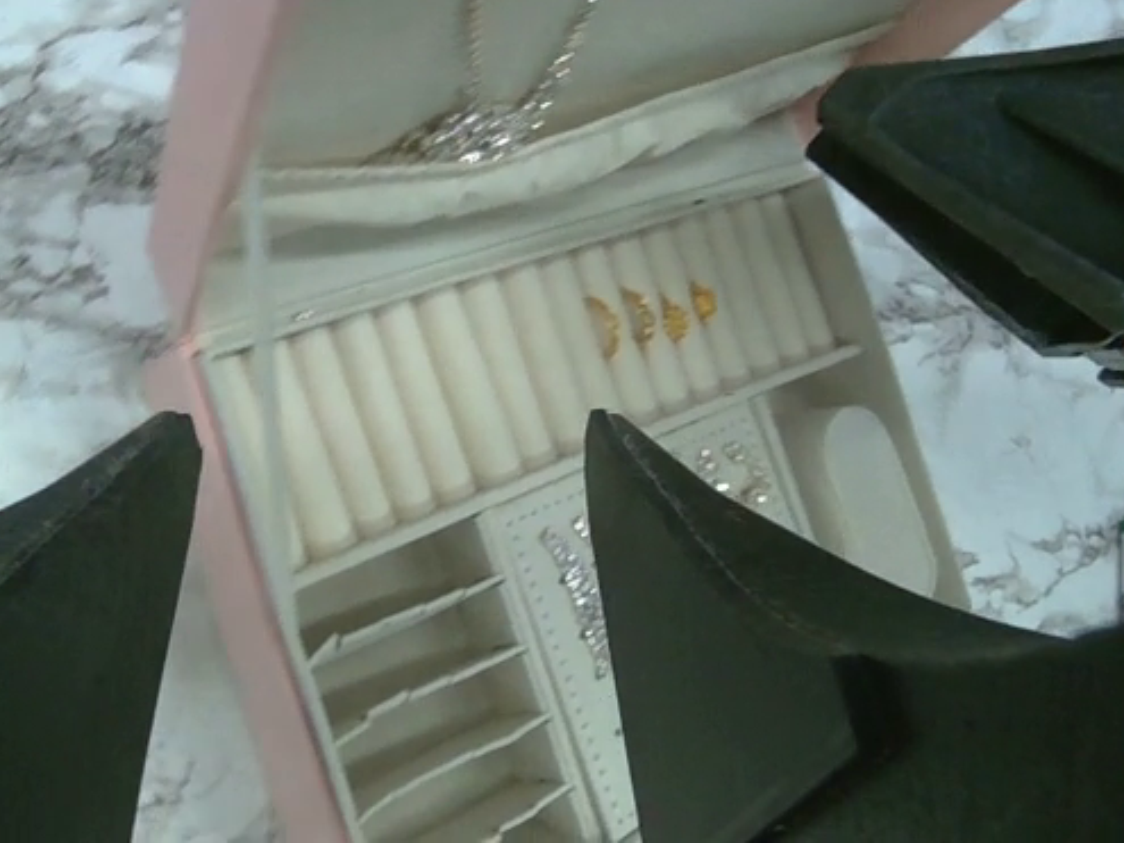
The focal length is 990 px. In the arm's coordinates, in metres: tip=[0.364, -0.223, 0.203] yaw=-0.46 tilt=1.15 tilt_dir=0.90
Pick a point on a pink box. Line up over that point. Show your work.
Pink box: at (430, 298)
Going straight down, the gripper lands at: (168, 489)
Gap right in the picture ≈ 0.059 m
Gap up in the picture ≈ 0.053 m
Picture right, in the arm's axes = (cos(yaw), sin(yaw)) = (cos(-0.46), sin(-0.46)) = (0.896, -0.444)
Picture up, in the arm's axes = (-sin(yaw), cos(yaw)) = (0.444, 0.896)
Move = gap right · picture right + gap up · picture up = 0.059 · (0.896, -0.444) + 0.053 · (0.444, 0.896) = (0.076, 0.021) m
Target = tip + move = (0.364, -0.223) + (0.076, 0.021) = (0.440, -0.202) m
Distance to move = √(0.076² + 0.021²) = 0.079 m
Lined up before moving (within 0.02 m)? 0.079 ≥ 0.02, so no
